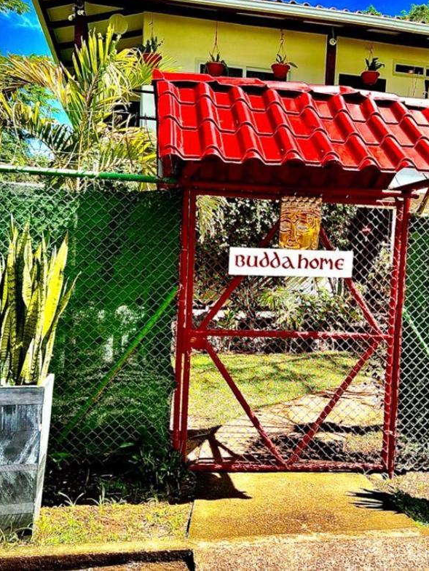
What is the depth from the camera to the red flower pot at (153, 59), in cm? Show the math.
Opposite edges: (143, 58), (162, 58)
Physical size parallel to the image plane: about 27.4 cm
Apparent size = 162 - 143 = 19 px
Focal length: about 500 px
Distance = focal length * physical size / apparent size = 500 * 27.4 / 19 = 721.1 cm
